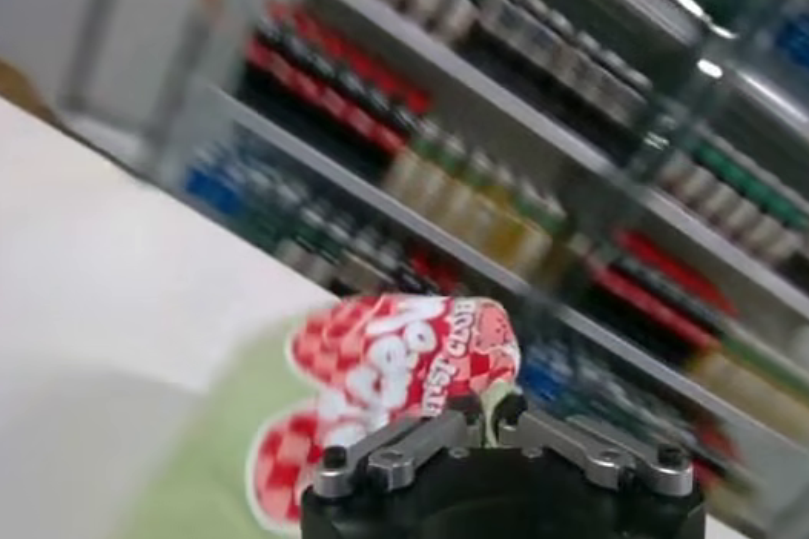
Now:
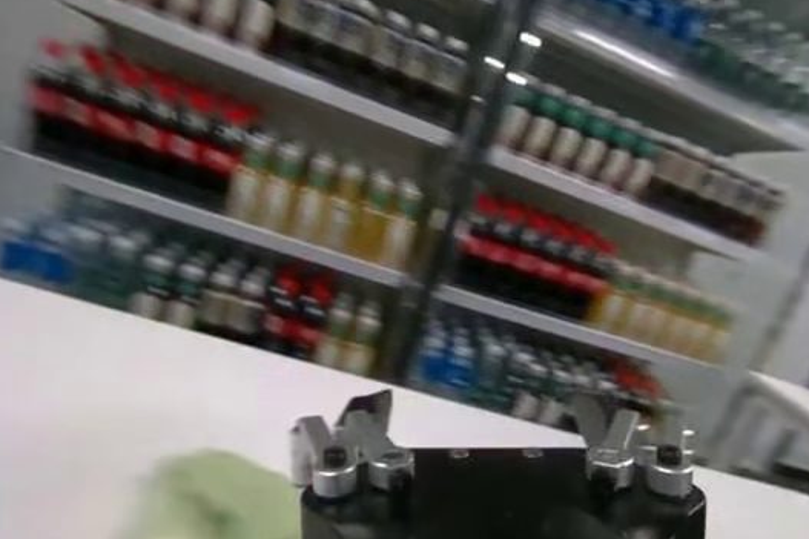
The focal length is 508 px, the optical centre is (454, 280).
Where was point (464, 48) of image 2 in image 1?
[643, 82]
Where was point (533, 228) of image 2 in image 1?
[660, 270]
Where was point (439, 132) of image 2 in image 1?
[598, 160]
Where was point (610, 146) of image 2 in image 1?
[762, 211]
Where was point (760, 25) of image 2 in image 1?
out of view
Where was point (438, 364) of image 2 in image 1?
[535, 374]
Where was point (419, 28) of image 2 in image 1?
[607, 54]
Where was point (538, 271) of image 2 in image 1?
[653, 312]
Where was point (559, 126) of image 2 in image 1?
[717, 180]
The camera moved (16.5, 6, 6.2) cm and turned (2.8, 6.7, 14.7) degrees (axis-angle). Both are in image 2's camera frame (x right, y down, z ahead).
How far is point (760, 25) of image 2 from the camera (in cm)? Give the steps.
Same point in image 1: out of view, so can't triangulate
Depth ~ 133.4 cm
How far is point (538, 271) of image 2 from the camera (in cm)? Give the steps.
Same point in image 1: (653, 312)
Lens distortion: small
Corrected for the turn = (653, 312) rotated by (-2.8, -6.7, -14.7) degrees = (593, 293)
Disparity in x = 593 - 538 = 55 px
Pixels from centre = 593 - 454 = 139 px
Depth = (focal length * move right - pixels from centre * move ahead) / disparity = (508 * 16.5 - 139 * 6.2) / 55 = (8382 - 861.8) / 55 = 7520.2 / 55 = 136.7 cm
